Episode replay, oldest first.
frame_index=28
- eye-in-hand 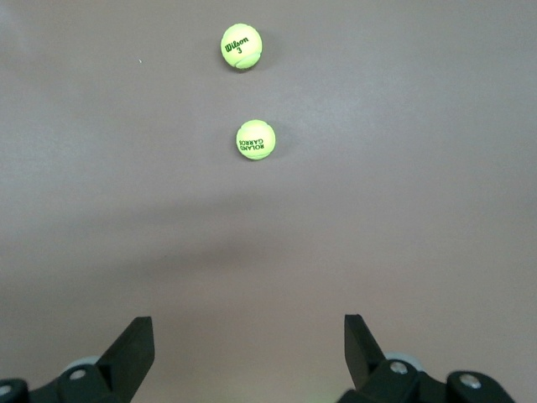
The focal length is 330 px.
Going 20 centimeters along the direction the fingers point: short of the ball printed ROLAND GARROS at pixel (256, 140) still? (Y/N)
Y

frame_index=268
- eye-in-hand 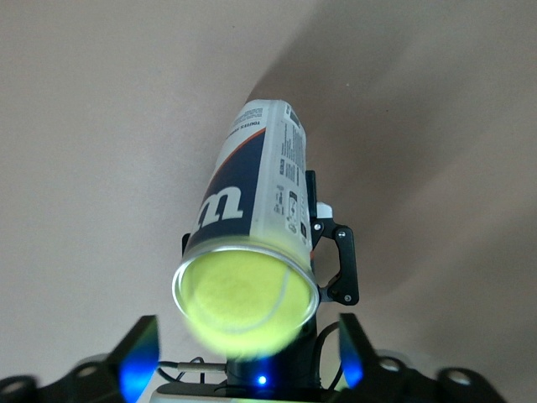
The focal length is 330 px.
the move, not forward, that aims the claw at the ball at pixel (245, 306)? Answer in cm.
0.2 centimeters to the left / 0.5 centimeters up

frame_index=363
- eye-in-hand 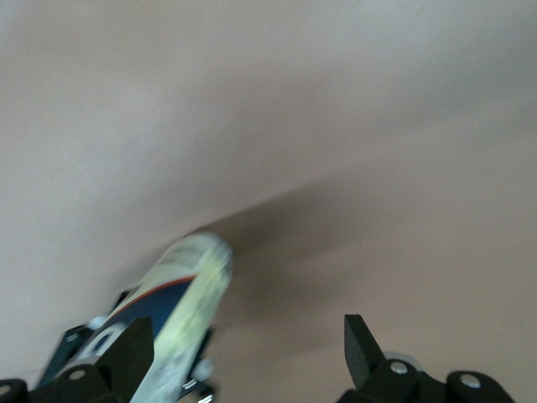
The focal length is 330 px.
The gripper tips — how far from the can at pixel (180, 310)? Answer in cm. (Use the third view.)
about 11.8 centimeters

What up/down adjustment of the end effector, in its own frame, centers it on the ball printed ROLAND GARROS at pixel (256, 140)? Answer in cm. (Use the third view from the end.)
11.9 centimeters up

